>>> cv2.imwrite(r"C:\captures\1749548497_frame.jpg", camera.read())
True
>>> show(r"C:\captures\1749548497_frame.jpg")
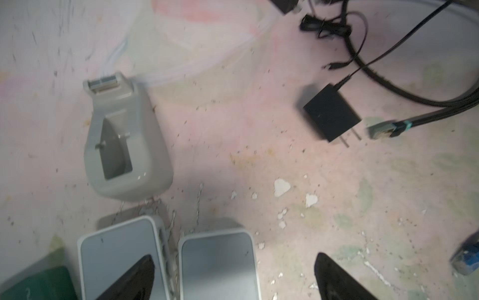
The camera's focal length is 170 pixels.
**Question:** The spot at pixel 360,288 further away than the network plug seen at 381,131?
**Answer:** Nope

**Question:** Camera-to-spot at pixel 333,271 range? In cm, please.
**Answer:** Approximately 7.5 centimeters

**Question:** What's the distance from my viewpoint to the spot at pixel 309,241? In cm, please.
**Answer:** Approximately 17.9 centimeters

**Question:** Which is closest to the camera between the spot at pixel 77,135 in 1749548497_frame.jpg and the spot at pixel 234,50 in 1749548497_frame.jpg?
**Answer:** The spot at pixel 77,135 in 1749548497_frame.jpg

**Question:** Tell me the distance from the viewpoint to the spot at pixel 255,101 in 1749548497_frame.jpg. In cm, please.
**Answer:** Approximately 21.3 centimeters

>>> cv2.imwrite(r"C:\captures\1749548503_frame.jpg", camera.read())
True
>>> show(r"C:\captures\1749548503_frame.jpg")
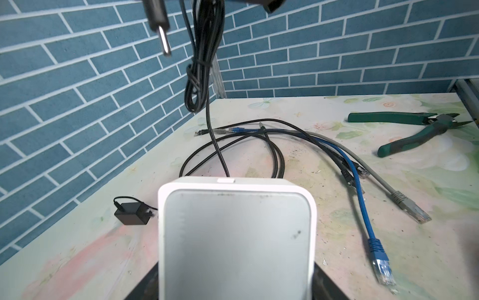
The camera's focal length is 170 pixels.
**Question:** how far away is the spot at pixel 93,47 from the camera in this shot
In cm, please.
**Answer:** Approximately 41.0 centimeters

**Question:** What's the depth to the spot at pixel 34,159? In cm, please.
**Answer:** Approximately 36.5 centimeters

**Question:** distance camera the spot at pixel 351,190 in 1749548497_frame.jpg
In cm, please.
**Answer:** Approximately 19.2 centimeters

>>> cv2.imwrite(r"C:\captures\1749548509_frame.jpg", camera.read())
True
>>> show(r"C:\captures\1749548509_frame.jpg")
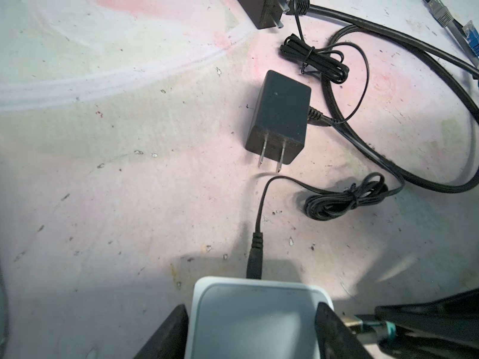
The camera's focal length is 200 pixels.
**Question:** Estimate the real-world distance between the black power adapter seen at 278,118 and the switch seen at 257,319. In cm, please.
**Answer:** Approximately 10.6 centimeters

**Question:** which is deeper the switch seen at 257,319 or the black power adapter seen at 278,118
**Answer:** The black power adapter

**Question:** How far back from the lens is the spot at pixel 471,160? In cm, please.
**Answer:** Approximately 19.9 centimeters

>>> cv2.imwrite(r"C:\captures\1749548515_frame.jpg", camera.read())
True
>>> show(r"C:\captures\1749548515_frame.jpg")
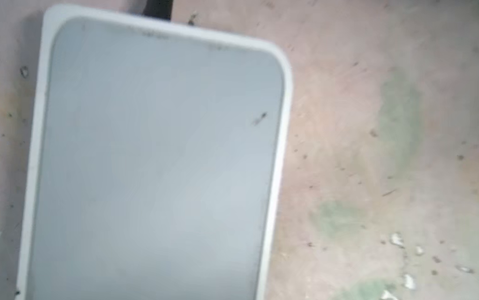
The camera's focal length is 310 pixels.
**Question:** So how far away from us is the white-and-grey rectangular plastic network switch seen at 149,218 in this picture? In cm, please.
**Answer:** Approximately 8.4 centimeters

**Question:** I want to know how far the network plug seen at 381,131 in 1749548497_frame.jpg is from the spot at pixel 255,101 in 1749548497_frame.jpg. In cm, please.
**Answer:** Approximately 15.3 centimeters

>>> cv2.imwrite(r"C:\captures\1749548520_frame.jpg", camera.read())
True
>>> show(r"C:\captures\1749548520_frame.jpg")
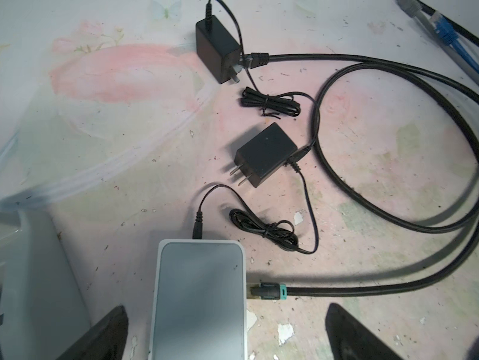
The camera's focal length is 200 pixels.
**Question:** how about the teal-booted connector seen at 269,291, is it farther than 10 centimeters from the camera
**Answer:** Yep

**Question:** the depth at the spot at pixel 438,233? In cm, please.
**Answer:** Approximately 20.6 centimeters

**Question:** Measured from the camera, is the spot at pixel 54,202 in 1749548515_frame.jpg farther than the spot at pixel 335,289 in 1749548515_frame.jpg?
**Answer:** Nope

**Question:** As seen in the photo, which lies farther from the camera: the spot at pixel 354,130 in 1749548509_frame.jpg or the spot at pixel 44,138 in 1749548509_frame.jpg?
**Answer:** The spot at pixel 354,130 in 1749548509_frame.jpg

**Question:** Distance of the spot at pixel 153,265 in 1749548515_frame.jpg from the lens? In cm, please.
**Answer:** Approximately 8.3 centimeters

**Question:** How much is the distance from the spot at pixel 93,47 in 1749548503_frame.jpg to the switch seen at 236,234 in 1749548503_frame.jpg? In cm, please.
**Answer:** Approximately 56.3 centimeters

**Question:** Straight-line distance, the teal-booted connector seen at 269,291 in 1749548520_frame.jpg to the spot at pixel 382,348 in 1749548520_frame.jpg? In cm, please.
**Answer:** Approximately 9.9 centimeters

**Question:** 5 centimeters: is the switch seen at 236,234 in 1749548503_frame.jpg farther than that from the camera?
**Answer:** Yep

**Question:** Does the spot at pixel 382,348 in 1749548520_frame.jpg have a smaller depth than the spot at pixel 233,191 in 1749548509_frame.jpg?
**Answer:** Yep

